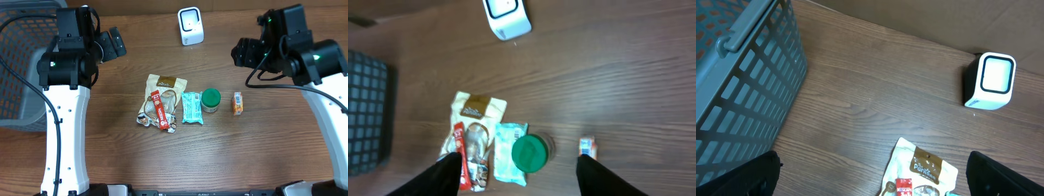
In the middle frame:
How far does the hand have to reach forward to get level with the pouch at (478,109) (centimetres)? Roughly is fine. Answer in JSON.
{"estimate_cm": 31}
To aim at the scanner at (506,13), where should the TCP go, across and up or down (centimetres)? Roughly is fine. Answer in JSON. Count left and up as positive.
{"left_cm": 3, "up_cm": 8}
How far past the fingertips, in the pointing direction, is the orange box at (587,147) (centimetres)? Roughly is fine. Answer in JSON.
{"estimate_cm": 17}
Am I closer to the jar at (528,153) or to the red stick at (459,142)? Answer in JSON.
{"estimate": "jar"}
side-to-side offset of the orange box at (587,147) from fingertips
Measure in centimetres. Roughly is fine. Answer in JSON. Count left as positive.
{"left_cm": -11}
